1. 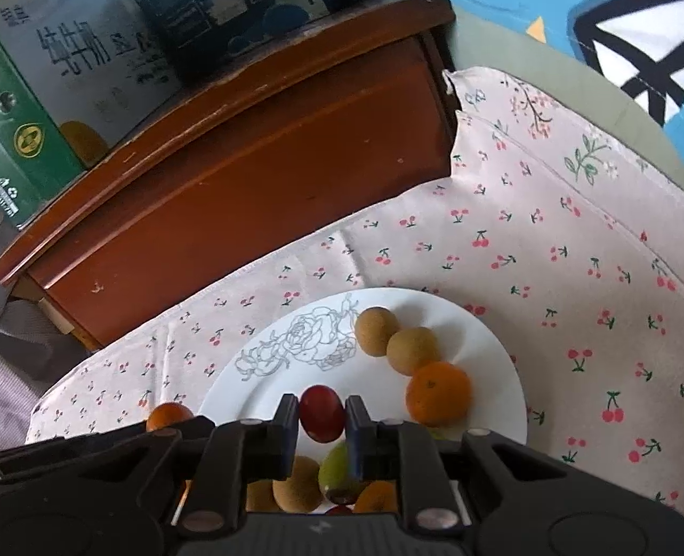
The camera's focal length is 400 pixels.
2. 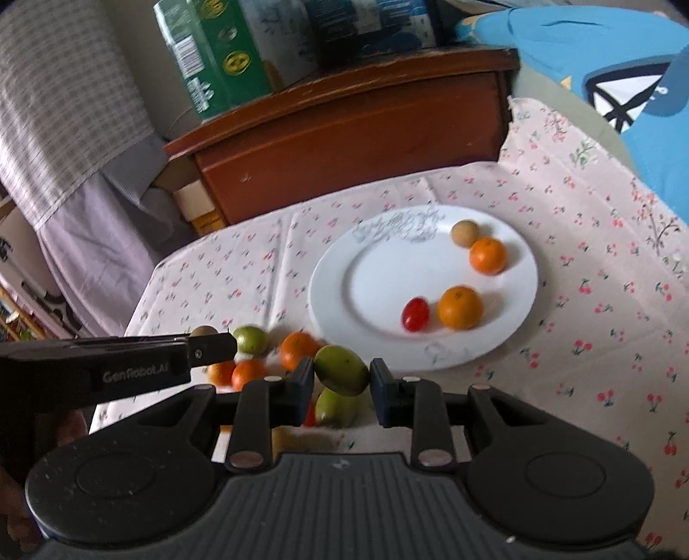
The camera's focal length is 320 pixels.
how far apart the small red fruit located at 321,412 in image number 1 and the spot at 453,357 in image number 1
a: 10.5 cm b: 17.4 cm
a
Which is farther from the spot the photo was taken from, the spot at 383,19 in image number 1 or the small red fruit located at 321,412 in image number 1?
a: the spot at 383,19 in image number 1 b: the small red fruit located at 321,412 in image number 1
a
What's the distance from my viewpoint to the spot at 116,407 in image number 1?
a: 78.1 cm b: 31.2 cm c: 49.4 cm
b
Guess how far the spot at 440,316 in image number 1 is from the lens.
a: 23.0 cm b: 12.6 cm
a
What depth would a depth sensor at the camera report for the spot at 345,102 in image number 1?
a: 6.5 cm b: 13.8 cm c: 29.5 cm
c
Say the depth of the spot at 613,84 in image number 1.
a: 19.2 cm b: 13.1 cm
b
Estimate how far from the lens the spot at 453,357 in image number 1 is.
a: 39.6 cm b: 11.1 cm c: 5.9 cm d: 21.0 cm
d
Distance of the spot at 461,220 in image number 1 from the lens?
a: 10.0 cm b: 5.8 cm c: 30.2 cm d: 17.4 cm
c
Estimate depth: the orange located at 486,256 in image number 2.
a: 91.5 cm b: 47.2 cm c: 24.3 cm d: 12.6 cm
c
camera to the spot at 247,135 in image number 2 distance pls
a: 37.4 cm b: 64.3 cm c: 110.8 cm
a
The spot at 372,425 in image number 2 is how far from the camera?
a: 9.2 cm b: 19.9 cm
b
